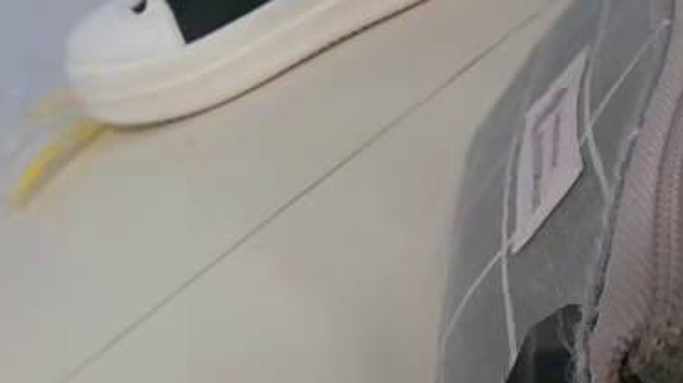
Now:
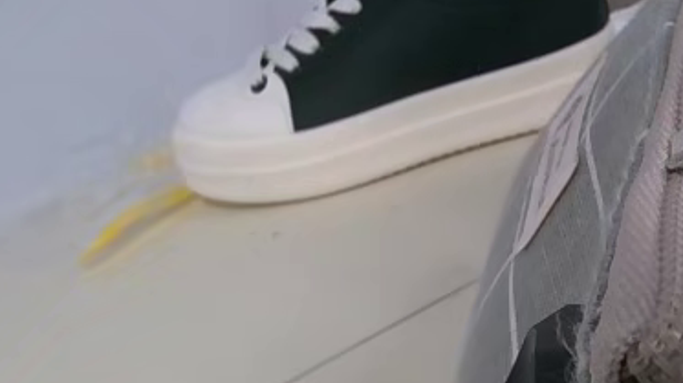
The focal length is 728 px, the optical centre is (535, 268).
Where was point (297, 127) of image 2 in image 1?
[188, 39]
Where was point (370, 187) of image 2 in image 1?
[270, 84]
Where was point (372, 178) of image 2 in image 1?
[269, 76]
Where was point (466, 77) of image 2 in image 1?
out of view
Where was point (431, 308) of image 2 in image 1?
[346, 165]
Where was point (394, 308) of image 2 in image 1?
[315, 173]
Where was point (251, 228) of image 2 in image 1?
[167, 141]
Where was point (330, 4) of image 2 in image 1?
out of view
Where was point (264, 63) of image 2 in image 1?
out of view
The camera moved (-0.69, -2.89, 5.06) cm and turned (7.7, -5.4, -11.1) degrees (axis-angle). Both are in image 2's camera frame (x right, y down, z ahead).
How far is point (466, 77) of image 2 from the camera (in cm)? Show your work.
Same point in image 1: out of view, so can't triangulate
Depth by eye ≈ 37.1 cm
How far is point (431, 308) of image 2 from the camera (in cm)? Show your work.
Same point in image 1: (346, 165)
Lens distortion: small
Corrected for the turn = (346, 165) rotated by (-7.7, 5.4, 11.1) degrees = (432, 237)
Shift in y = 237 - 308 = -71 px
Pixels from centre = 237 - 268 = -31 px
Depth = (focal length * move down - pixels from centre * move ahead) / shift = (728 * (-2.89) - (-31) * 5.06) / (-71) = (-2103.92 - (-156.86)) / (-71) = -1947.06 / (-71) = 27.4 cm
